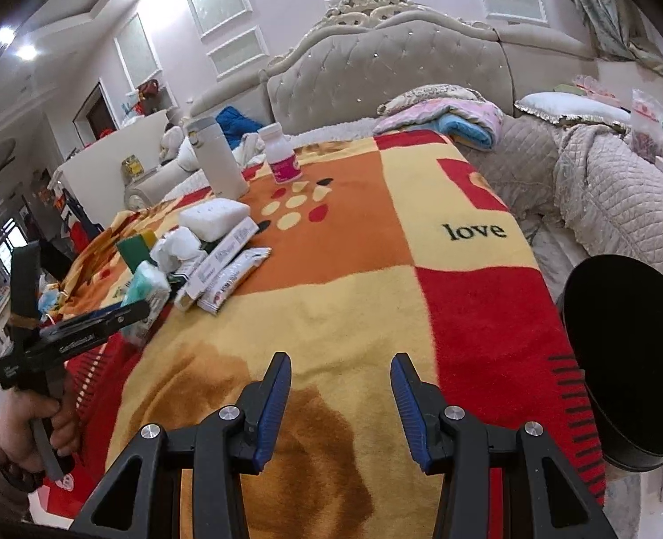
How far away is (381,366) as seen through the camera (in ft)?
0.47

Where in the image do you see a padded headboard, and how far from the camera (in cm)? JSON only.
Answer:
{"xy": [379, 64], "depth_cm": 117.9}

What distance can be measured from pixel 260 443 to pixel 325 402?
0.248ft

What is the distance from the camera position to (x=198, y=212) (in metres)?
0.30

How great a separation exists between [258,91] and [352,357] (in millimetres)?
1949

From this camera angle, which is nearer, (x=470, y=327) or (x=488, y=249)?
(x=470, y=327)

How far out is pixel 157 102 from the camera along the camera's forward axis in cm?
171.9

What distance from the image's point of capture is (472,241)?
0.20 meters

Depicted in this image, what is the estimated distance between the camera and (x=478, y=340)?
0.445ft

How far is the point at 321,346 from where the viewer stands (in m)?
0.17

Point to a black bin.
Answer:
(628, 367)

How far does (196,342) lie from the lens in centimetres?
20.9

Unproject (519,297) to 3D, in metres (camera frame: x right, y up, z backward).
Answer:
(0.125, -0.016, -0.152)

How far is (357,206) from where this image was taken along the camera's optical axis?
293mm

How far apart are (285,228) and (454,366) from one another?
243 mm

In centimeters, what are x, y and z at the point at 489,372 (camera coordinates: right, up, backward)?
(8.3, -5.2, -11.9)

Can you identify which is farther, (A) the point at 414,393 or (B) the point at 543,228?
(B) the point at 543,228

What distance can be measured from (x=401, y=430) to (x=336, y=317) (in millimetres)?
88

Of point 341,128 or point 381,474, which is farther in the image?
point 341,128
